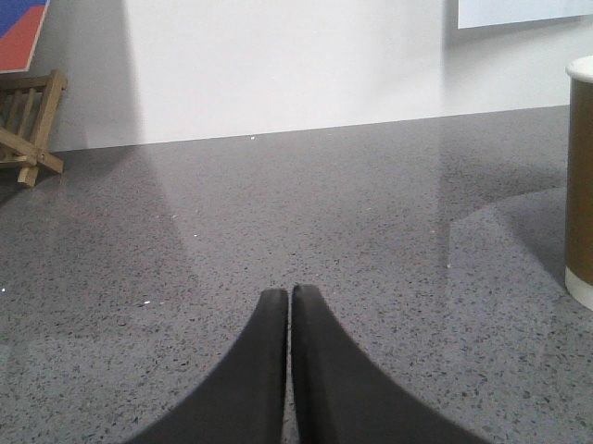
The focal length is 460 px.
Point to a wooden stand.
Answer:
(28, 125)

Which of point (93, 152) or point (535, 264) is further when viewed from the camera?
point (93, 152)

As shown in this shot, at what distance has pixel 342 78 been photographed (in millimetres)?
620

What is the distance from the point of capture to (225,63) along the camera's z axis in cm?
62.4

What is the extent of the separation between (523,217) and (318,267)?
0.169 meters

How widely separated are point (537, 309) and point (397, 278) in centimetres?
8.3

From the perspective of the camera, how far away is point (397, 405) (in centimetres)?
6.7

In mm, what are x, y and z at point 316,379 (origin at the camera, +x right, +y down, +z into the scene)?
(4, 30, 76)

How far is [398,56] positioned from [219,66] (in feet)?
0.793

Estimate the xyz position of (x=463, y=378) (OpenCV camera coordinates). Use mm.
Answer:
(85, 88, 226)

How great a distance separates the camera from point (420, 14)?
0.584m

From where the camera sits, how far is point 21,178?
550mm

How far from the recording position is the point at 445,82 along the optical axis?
616 millimetres

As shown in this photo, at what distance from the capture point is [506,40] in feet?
1.935

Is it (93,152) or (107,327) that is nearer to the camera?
(107,327)

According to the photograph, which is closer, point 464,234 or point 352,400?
point 352,400

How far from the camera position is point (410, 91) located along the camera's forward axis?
0.622m

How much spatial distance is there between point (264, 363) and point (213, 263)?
27.0 cm
